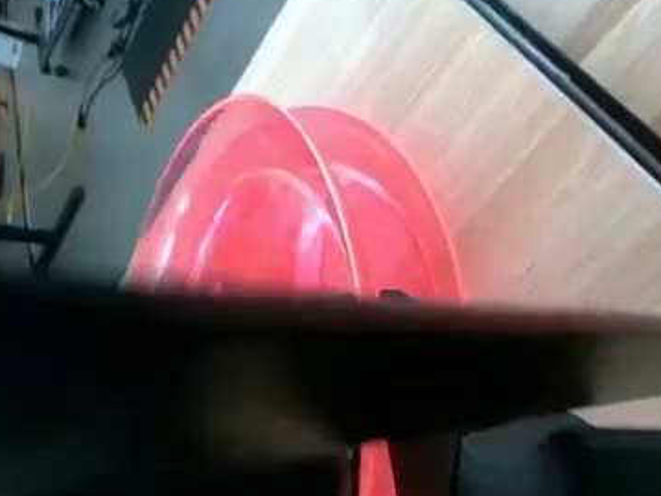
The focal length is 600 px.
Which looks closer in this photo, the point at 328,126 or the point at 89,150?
the point at 328,126

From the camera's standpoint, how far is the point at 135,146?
263.8 cm

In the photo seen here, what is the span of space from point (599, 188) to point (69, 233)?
3323 mm

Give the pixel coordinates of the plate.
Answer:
[288,220]

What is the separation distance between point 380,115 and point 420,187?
3.0 cm

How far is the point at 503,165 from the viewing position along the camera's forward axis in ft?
0.508

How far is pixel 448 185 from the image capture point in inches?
6.55

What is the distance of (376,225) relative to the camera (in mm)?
182

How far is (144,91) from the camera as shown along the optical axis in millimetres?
2657

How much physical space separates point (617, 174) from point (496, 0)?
11.3 cm

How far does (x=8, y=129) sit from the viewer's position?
13.059ft

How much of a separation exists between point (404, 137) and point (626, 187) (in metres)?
0.067

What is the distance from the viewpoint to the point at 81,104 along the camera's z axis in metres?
3.236

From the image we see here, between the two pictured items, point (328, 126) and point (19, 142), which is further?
point (19, 142)

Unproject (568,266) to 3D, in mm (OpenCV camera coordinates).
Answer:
(55, 4, 140)

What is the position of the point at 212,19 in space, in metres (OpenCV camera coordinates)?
(-0.459, -0.891, 2.262)

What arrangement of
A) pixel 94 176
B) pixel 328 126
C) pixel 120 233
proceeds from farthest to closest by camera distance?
pixel 94 176 → pixel 120 233 → pixel 328 126

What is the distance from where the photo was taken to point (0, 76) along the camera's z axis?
4.076 m
